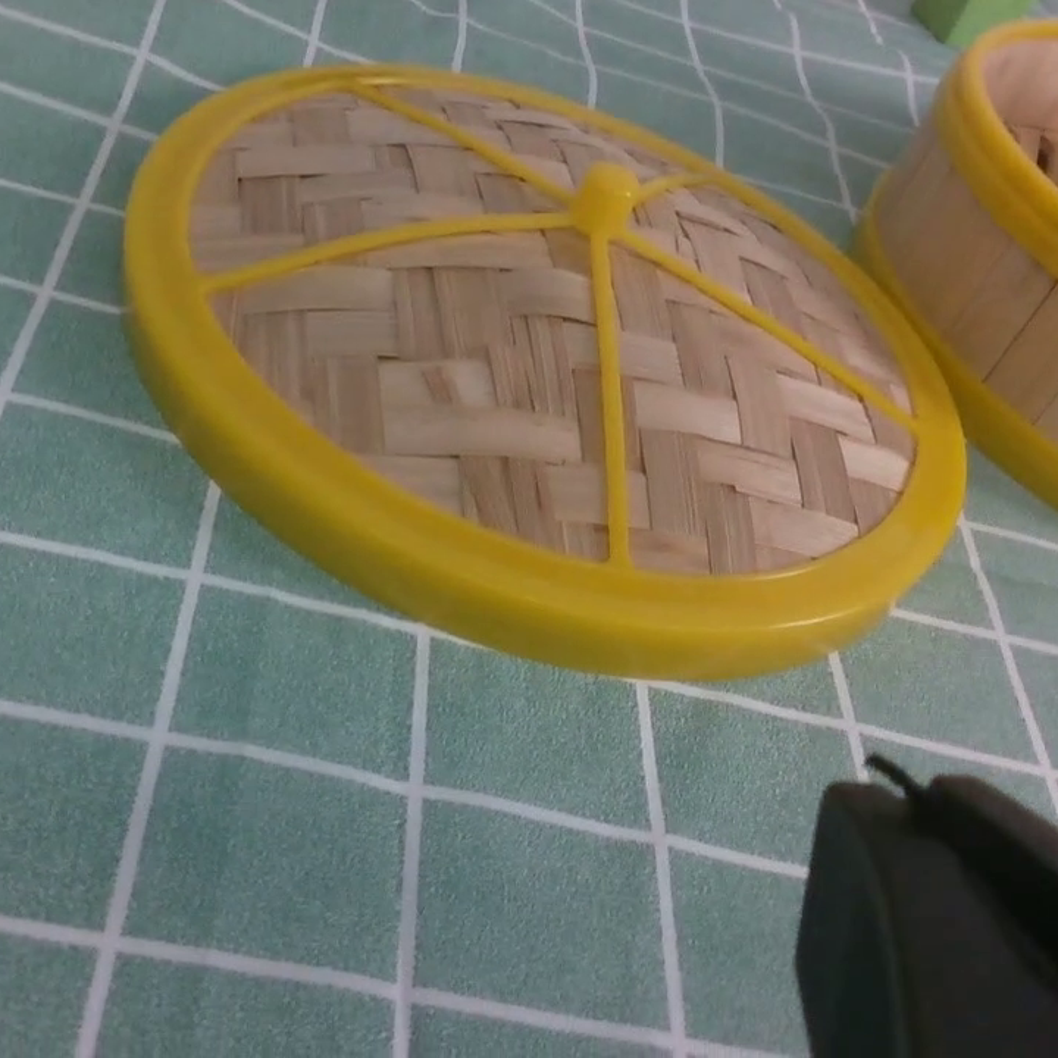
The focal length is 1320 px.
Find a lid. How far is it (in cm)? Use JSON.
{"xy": [541, 382], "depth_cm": 29.4}
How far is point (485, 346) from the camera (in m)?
0.297
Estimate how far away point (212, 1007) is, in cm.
20.5
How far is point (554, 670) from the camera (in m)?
0.272
